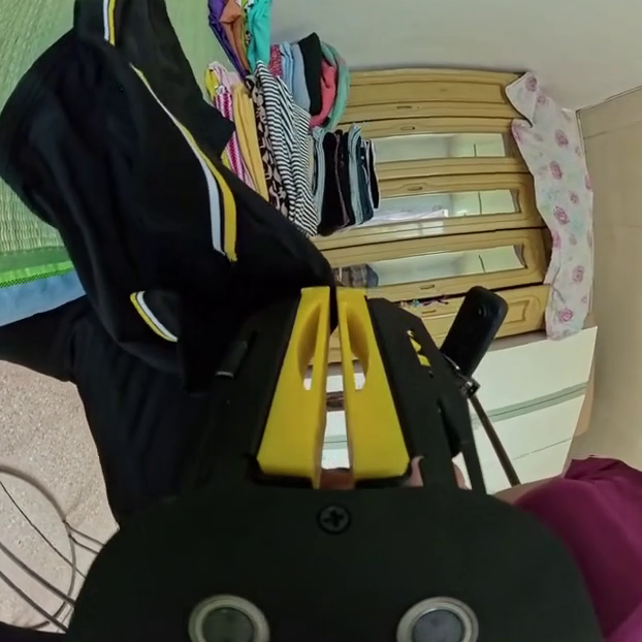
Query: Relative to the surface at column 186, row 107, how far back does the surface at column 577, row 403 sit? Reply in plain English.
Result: About 1.58 m.
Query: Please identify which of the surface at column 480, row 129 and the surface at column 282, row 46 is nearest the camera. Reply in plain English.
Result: The nearer one is the surface at column 282, row 46.
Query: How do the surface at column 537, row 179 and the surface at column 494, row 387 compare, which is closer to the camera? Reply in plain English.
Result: Should be the surface at column 537, row 179.
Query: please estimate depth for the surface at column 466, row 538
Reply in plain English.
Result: Maybe 0.04 m.
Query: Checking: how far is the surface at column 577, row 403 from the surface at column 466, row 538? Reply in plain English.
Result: approx 3.27 m
